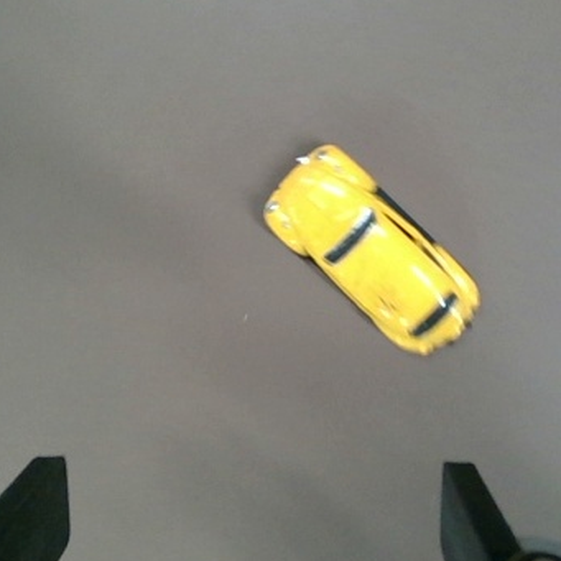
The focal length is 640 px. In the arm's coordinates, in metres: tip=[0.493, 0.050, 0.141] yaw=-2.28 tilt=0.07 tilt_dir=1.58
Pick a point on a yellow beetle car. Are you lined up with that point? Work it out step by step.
Yellow beetle car: at (328, 211)
Where the gripper would land: (291, 318)
Offset right in the image: about 0.018 m
Offset up in the image: about 0.055 m
Image right, in the arm's axes = (cos(yaw), sin(yaw)) = (cos(-2.28), sin(-2.28)) = (-0.651, -0.759)
Image up, in the arm's axes = (-sin(yaw), cos(yaw)) = (0.759, -0.651)
Move = offset right * image right + offset up * image up = 0.018 * (-0.651, -0.759) + 0.055 * (0.759, -0.651) = (0.030, -0.049) m
Goal = tip + move = (0.493, 0.050) + (0.030, -0.049) = (0.523, 0.001) m
Length of the move = sqrt(0.030^2 + (-0.049)^2) = 0.057 m
Lined up (within 0.02 m)? 0.057 >= 0.02, so no
